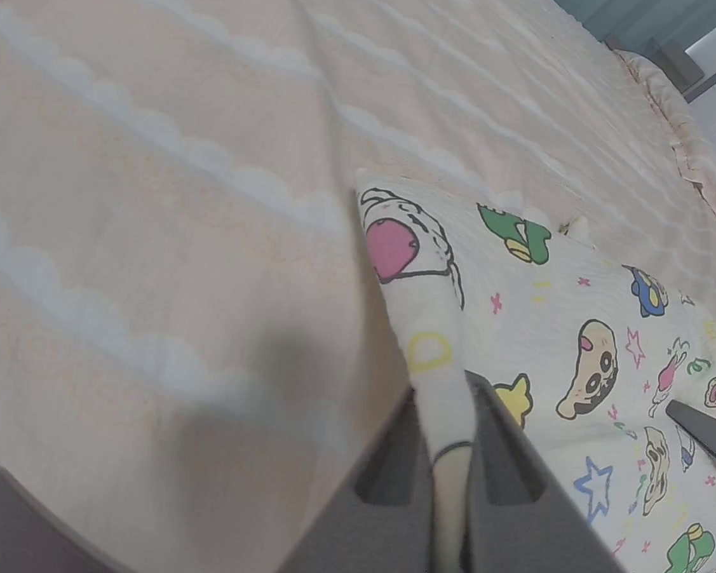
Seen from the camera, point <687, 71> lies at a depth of 742 mm.
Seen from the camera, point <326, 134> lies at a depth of 157 mm.
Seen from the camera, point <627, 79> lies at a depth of 649 mm.
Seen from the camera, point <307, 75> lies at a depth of 163 mm.
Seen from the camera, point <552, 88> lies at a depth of 310 mm.
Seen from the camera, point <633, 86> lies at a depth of 634 mm.
